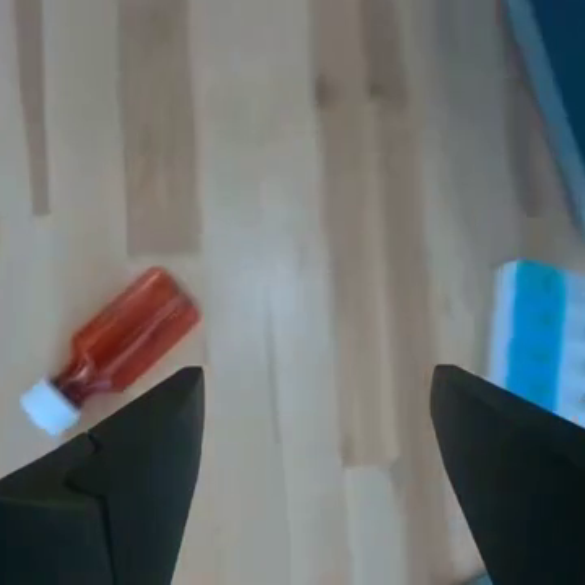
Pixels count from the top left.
In the left-right direction, how far is the bottle near (112, 351) from the fingers? (Unit: m) Roughly is fine. Number only. Positive means right. Answer: -0.10
the depth at the bottle near (112, 351)? (Unit: m) Roughly is fine. Number only. Answer: 0.29
